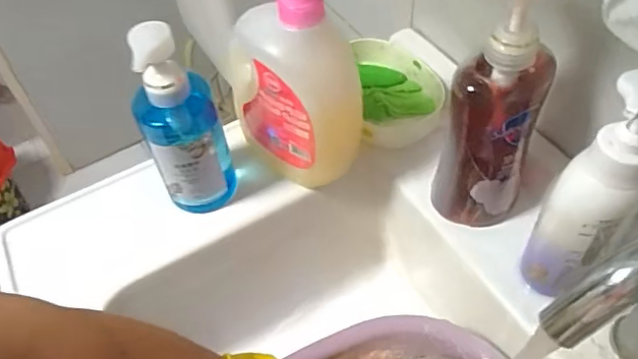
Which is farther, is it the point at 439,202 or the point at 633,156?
the point at 439,202

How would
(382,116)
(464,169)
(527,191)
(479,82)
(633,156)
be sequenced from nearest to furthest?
(633,156)
(479,82)
(464,169)
(527,191)
(382,116)

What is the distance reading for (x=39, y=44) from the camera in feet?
5.174

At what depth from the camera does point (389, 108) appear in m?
0.622

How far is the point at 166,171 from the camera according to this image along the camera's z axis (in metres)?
0.506

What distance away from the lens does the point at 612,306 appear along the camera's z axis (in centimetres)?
29.1

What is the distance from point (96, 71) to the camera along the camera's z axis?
5.440ft

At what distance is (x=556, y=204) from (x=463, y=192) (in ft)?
0.312

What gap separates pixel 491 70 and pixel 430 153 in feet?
0.520

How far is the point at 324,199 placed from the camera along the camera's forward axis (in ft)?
1.873

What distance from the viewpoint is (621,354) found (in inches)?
17.73

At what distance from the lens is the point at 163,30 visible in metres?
0.426

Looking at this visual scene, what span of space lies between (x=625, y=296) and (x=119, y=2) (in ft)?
4.743

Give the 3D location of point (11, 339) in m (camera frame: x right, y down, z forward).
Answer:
(-0.159, 0.083, 0.290)

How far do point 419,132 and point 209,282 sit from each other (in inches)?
10.12

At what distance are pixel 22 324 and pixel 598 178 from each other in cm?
36.1

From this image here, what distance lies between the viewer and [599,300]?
0.293 m

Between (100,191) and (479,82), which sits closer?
(479,82)

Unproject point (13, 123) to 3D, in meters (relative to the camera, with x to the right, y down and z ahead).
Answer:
(-1.001, -0.183, 1.819)

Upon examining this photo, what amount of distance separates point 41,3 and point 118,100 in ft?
1.179

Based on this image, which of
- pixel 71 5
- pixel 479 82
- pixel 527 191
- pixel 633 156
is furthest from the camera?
pixel 71 5

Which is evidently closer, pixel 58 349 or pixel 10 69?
pixel 58 349

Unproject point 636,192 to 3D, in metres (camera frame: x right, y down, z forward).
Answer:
(0.206, 0.008, 0.378)
